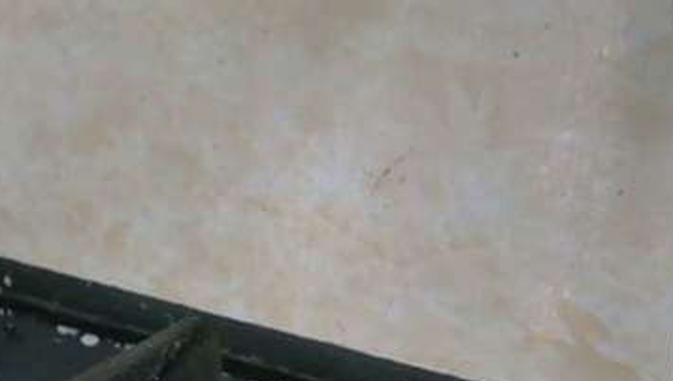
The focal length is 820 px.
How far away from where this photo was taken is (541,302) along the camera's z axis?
0.358m

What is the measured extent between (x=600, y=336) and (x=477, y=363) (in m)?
0.062

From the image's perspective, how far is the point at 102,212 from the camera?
18.14 inches

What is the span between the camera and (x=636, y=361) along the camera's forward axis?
1.128 feet

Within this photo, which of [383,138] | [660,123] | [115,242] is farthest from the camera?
[115,242]

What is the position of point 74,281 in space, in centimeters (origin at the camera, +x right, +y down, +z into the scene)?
(-14.5, 5.2, 48.9)

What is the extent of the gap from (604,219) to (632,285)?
0.032 m

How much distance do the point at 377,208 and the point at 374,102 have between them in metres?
0.050

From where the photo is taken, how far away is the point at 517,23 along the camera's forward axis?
1.083 feet

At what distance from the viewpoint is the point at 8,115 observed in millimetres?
472

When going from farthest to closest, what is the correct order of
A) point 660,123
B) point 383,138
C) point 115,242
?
point 115,242 > point 383,138 > point 660,123

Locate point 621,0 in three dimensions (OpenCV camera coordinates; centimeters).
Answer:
(11.1, -7.5, 30.9)

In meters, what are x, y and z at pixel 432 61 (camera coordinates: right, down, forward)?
(0.042, -0.055, 0.351)

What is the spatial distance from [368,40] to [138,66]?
126mm

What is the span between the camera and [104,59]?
1.417 feet

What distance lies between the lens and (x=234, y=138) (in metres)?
0.409

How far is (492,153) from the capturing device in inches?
13.78

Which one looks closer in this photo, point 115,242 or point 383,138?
point 383,138

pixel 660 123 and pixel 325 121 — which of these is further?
pixel 325 121

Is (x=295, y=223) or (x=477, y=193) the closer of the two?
(x=477, y=193)

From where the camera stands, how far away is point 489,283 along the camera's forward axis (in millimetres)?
367

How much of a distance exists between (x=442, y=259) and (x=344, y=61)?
0.100 meters

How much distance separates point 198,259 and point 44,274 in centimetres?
11.4
